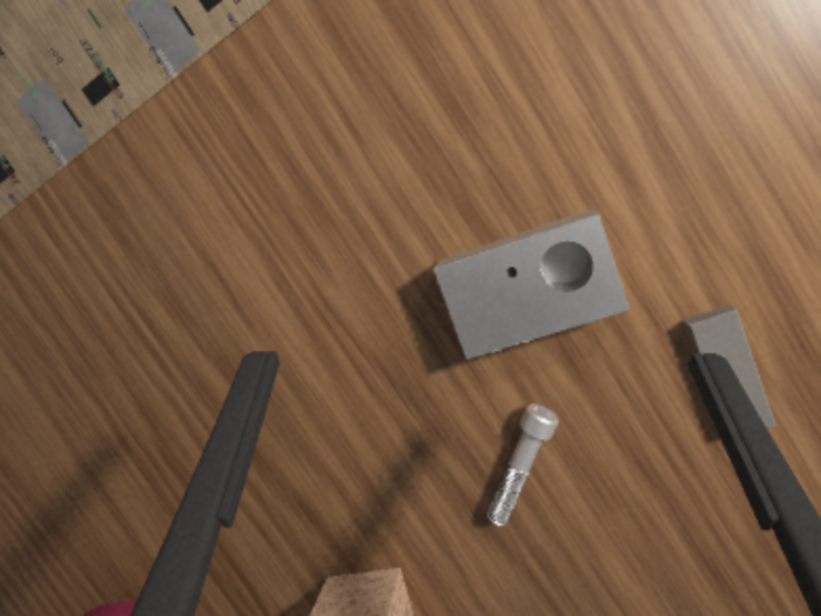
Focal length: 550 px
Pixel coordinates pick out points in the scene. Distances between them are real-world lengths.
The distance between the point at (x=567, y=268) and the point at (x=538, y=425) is 3in.
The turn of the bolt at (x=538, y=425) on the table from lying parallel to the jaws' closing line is 70 degrees.
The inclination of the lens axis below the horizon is 72 degrees.
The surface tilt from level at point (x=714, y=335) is 0 degrees.
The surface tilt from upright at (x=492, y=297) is 90 degrees.
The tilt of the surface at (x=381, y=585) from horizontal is 90 degrees.
